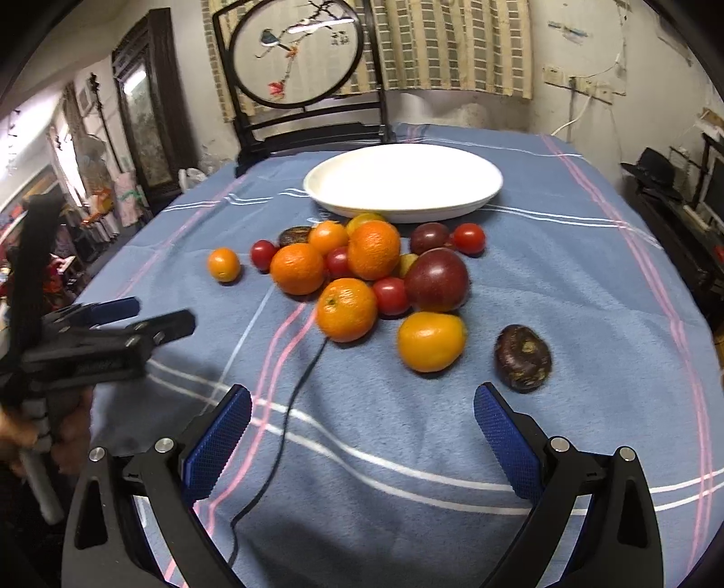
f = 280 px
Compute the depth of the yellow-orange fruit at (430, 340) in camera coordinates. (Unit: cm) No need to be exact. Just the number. 15
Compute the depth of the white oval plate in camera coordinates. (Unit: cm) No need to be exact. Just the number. 36
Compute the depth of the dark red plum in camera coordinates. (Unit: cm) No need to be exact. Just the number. 15
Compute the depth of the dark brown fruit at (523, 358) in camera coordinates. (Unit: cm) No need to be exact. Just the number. 14
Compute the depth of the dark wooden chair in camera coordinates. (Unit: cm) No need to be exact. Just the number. 89
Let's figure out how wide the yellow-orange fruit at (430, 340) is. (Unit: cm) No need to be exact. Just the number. 4
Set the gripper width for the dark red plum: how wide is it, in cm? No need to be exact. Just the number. 4
